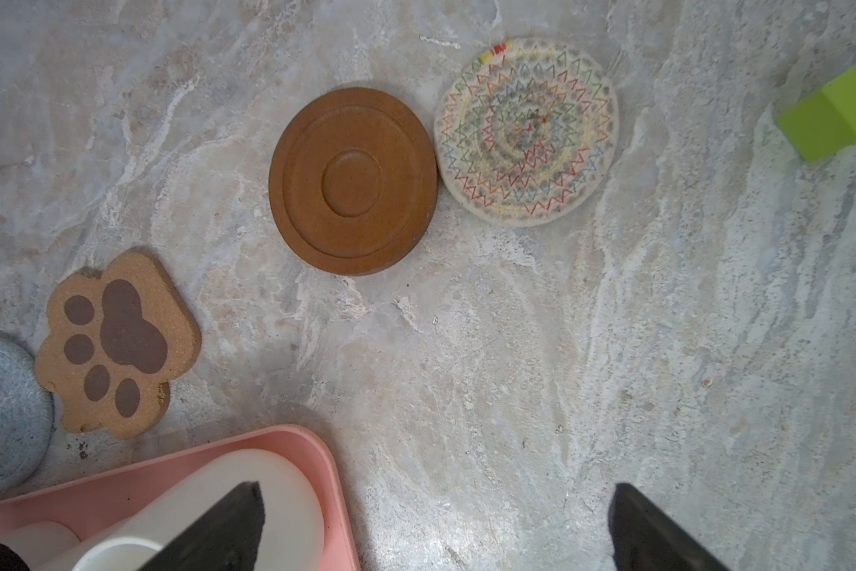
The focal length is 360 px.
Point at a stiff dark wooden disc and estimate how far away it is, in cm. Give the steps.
Location: (353, 181)
Edge pixels: (353, 88), (353, 274)
Size in pixels = 274 - 88 = 186 px
True size: about 11.0 cm
Distance = focal length * true size / size in pixels = 360 * 11.0 / 186 = 21.3 cm
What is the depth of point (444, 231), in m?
0.225
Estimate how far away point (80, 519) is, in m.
0.254
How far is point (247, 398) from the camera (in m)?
0.239
